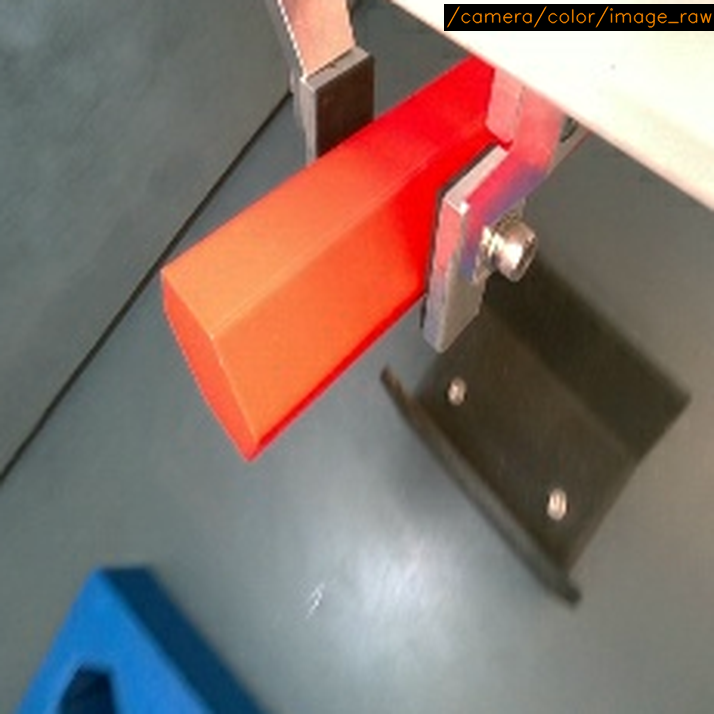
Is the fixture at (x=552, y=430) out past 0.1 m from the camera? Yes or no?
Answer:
yes
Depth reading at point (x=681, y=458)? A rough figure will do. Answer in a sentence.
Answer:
Seen from the camera, point (x=681, y=458) lies at a depth of 0.27 m.
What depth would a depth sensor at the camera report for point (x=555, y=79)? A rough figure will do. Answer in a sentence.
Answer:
The distance from the camera to point (x=555, y=79) comes out to 0.07 m.
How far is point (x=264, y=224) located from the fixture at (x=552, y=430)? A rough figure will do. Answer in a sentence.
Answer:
The estimated distance from the fixture at (x=552, y=430) to point (x=264, y=224) is 0.23 m.
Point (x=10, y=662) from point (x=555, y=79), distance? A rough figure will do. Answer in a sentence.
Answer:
The actual distance between point (x=10, y=662) and point (x=555, y=79) is close to 0.44 m.
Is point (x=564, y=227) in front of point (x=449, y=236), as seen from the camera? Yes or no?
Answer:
no
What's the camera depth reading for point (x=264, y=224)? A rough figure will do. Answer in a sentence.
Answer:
From where the picture was taken, point (x=264, y=224) is about 0.12 m away.
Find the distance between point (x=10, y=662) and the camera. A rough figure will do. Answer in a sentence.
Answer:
The distance from the camera to point (x=10, y=662) is 0.35 m.
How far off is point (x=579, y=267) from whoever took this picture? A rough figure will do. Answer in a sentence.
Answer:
The distance from the camera to point (x=579, y=267) is 0.31 m.
